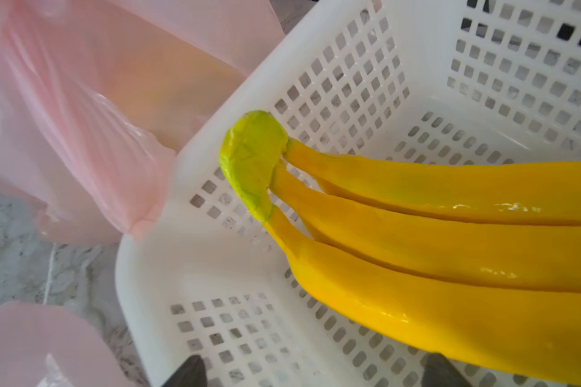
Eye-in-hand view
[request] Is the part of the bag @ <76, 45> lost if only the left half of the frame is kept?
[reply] No.
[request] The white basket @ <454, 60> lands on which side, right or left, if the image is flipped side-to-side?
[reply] Left.
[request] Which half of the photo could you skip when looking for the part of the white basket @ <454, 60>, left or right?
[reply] Left.
